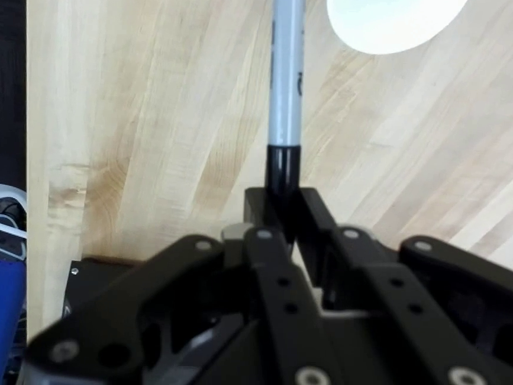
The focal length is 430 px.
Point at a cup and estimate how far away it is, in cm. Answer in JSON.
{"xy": [403, 2], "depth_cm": 30.7}
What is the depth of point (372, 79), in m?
0.432
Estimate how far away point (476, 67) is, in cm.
42.7
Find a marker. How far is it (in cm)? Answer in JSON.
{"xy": [287, 66], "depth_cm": 16.0}
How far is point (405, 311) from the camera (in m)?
0.089
